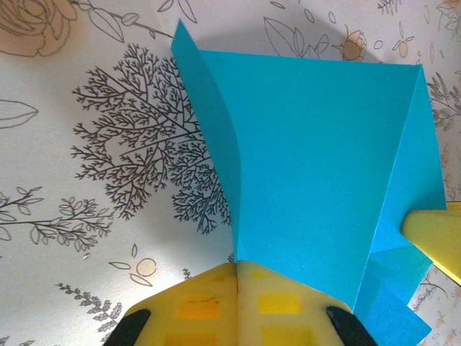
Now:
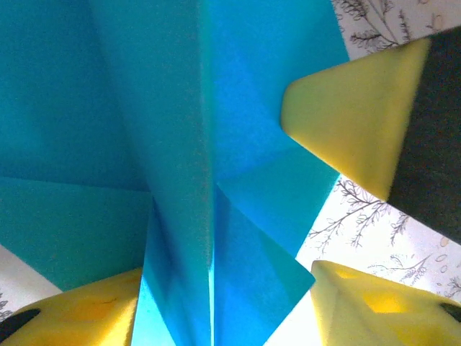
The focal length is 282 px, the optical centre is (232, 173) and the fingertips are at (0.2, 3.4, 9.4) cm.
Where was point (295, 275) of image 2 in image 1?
[415, 325]
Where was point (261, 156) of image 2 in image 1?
[387, 245]
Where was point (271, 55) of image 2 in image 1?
[404, 193]
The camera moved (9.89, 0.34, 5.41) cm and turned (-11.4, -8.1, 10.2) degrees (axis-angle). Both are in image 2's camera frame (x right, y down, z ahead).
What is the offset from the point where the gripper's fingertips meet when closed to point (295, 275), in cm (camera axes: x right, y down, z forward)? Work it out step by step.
Same point in image 1: (415, 325)
Lens distortion: small
Without the rotation = (415, 325) rotated by (11.4, 8.1, -10.2) degrees = (481, 233)
Disparity in x = 481 − 295 = 186 px
Pixels from centre = 481 − 232 = 249 px
Depth = (focal length × move right − pixels from centre × move ahead) ÷ disparity = (282 × 9.89 − 249 × 5.41) ÷ 186 = (2788.98 − 1347.09) ÷ 186 = 1441.89 ÷ 186 = 7.8 cm
Right of the camera = (x − centre x) × depth ÷ focal length = (295 − 232) × 7.8 ÷ 282 = 1.7 cm
Down from the camera = (y − centre y) × depth ÷ focal length = (275 − 173) × 7.8 ÷ 282 = 2.8 cm
Offset = (right, down, depth) − fingertips = (1.7, 2.8, 7.8) − (0.2, 3.4, 9.4) = (1.5, -0.6, -1.6) cm
Would closing now pinch that exact spot? maybe
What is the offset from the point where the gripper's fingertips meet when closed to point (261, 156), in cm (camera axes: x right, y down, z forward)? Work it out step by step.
Same point in image 1: (387, 245)
Lens distortion: small
Without the rotation = (387, 245) rotated by (11.4, 8.1, -10.2) degrees = (446, 158)
Disparity in x = 446 − 261 = 185 px
Pixels from centre = 446 − 232 = 214 px
Depth = (focal length × move right − pixels from centre × move ahead) ÷ disparity = (282 × 9.89 − 214 × 5.41) ÷ 185 = (2788.98 − 1157.74) ÷ 185 = 1631.24 ÷ 185 = 8.8 cm
Right of the camera = (x − centre x) × depth ÷ focal length = (261 − 232) × 8.8 ÷ 282 = 0.9 cm
Down from the camera = (y − centre y) × depth ÷ focal length = (156 − 173) × 8.8 ÷ 282 = -0.5 cm
Offset = (right, down, depth) − fingertips = (0.9, -0.5, 8.8) − (0.2, 3.4, 9.4) = (0.7, -3.9, -0.6) cm
Would closing now pinch that exact spot? no
